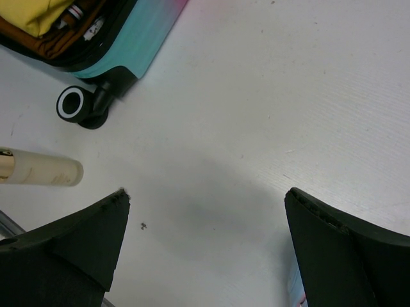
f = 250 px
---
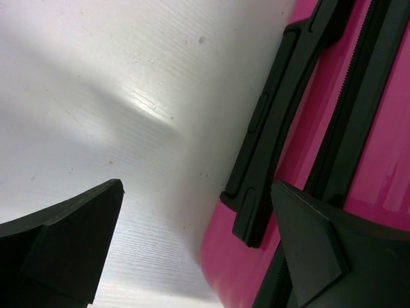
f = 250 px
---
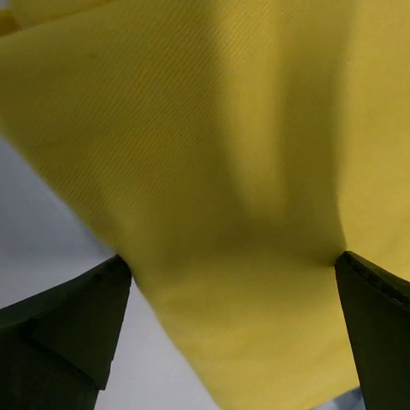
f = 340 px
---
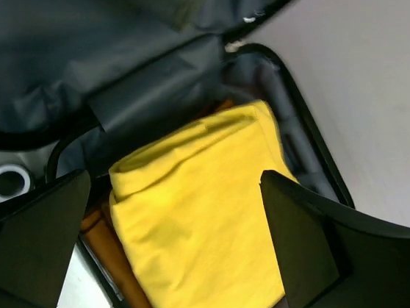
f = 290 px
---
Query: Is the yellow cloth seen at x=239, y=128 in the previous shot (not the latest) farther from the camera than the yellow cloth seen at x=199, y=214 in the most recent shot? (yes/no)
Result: No
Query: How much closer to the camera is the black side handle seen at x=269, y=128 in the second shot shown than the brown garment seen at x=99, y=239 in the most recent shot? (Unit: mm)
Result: 114
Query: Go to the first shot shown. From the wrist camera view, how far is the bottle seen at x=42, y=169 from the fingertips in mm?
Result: 265
